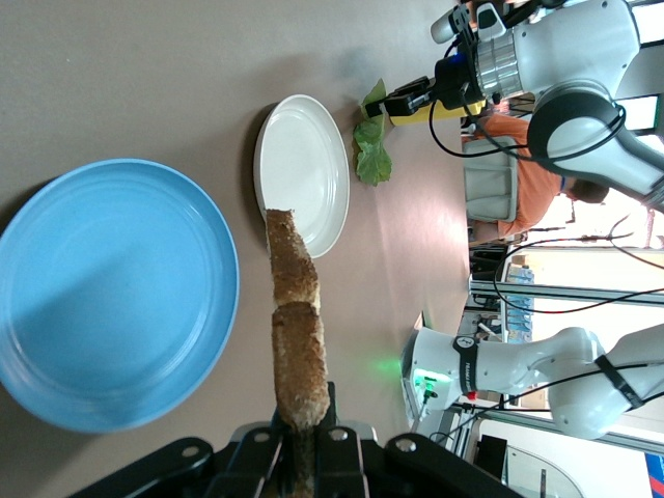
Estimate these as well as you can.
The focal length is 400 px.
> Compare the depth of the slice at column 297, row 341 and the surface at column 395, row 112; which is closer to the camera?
slice at column 297, row 341
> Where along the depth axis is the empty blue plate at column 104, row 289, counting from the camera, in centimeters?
29.5
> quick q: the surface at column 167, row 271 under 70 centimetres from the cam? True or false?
true
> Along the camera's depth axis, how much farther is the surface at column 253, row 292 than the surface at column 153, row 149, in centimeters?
11.8
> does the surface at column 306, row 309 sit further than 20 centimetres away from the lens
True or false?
false
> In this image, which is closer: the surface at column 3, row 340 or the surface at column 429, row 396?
surface at column 3, row 340
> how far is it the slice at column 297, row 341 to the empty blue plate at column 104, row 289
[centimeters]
23.5
